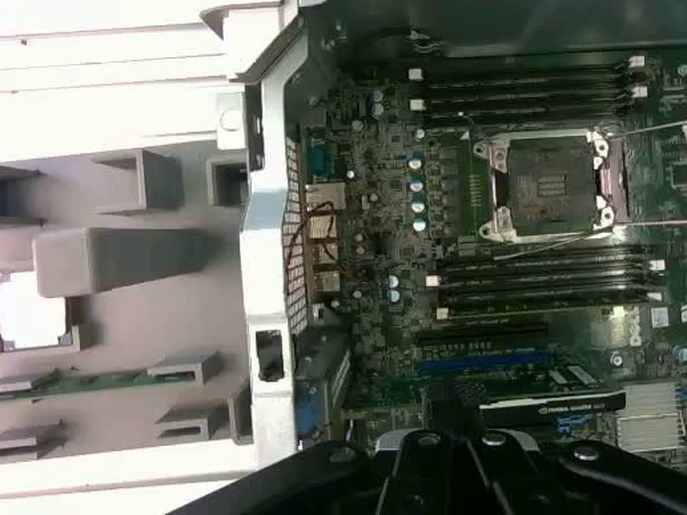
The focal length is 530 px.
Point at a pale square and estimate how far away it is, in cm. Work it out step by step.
Position in the image: (31, 312)
Edge pixels: (27, 271), (35, 348)
Size in pixels = √((35 − 27)² + (348 − 271)²) = 77 px
Actual size ≈ 5.2 cm
Distance from the camera = focal length × actual size / size in pixels = 530 × 5.2 / 77 = 35.8 cm
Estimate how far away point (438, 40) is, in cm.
33.1
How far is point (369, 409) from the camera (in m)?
0.310
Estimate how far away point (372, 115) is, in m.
0.357
